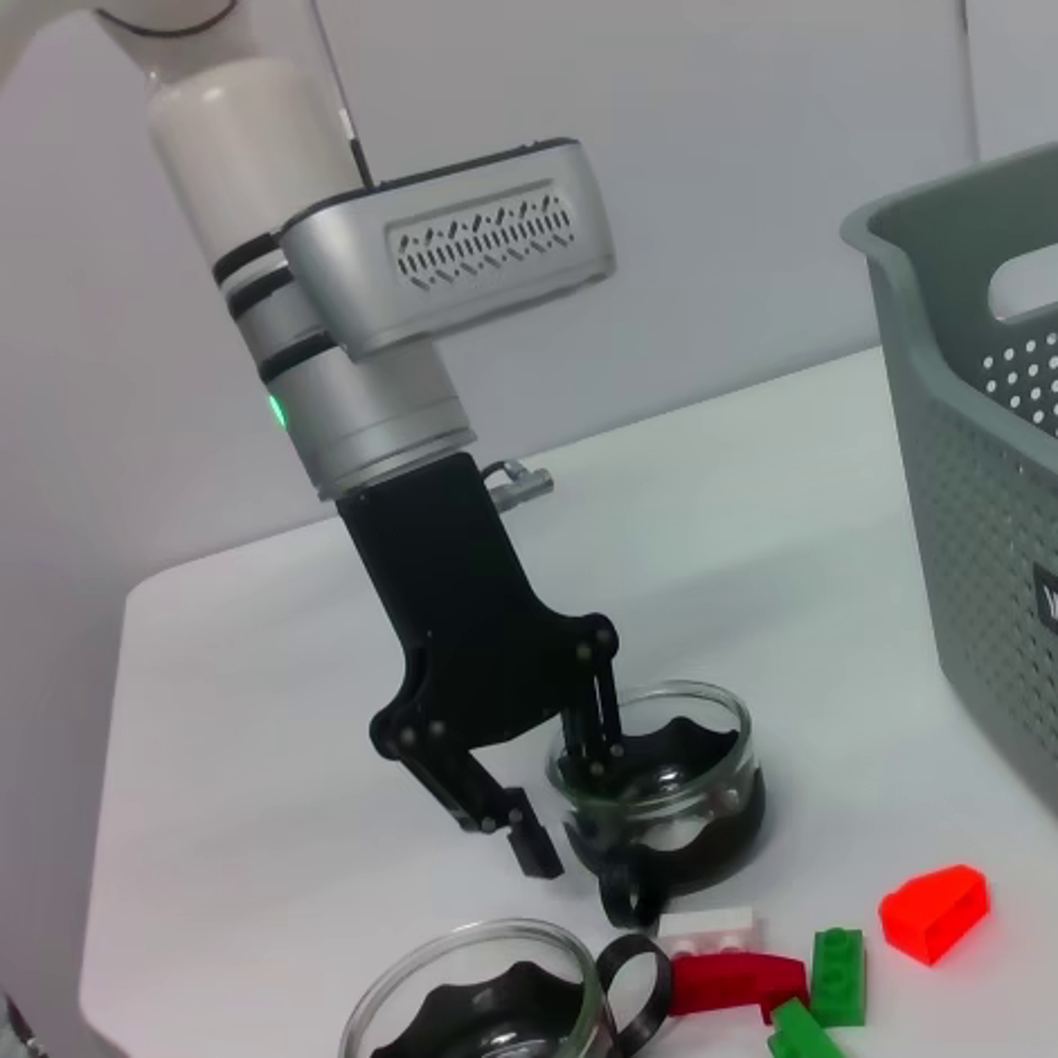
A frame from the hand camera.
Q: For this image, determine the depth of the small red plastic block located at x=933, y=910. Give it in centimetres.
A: ~44.7 cm
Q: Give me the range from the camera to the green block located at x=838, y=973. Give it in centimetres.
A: ~43.7 cm
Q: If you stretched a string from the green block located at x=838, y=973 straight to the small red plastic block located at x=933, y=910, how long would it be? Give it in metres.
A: ~0.038 m
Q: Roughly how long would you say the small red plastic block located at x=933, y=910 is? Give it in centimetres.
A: ~3.6 cm
